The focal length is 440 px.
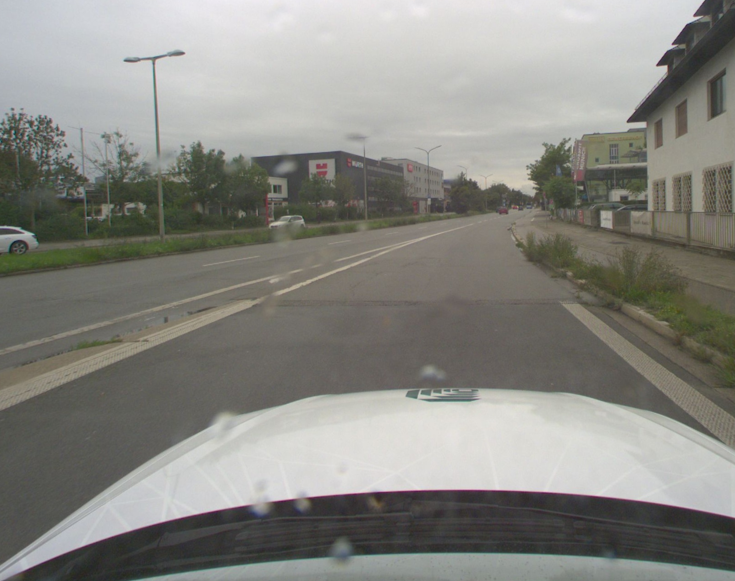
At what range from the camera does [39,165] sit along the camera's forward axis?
109 ft

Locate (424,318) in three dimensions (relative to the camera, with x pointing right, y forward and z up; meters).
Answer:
(0.89, 6.66, -0.39)

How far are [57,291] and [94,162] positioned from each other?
33141 mm

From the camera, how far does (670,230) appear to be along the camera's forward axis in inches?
543

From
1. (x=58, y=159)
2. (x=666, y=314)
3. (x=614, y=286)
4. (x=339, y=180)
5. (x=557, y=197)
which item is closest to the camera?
(x=666, y=314)

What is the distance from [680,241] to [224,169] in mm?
43372

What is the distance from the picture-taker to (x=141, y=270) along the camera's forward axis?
47.0 feet

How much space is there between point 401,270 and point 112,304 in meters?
6.51

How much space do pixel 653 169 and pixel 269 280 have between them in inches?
857

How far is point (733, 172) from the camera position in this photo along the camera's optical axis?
1173 centimetres

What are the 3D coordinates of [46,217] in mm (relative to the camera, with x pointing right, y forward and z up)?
(-22602, 35658, 5535)

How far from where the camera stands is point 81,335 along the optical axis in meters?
7.27

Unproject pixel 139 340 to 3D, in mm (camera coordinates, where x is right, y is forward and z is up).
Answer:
(-2747, 6208, -547)

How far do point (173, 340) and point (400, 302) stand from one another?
11.7 feet

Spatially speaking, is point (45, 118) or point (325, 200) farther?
point (325, 200)

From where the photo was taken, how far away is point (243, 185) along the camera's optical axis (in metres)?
51.4

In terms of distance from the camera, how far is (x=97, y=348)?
5957 mm

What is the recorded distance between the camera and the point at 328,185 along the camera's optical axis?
220 ft

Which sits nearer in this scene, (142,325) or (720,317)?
(720,317)

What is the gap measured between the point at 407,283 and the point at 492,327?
4.33 m

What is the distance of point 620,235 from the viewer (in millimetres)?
19214

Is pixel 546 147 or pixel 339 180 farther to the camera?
pixel 339 180

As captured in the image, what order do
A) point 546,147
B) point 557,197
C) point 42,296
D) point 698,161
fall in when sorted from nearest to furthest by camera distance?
point 42,296
point 698,161
point 557,197
point 546,147
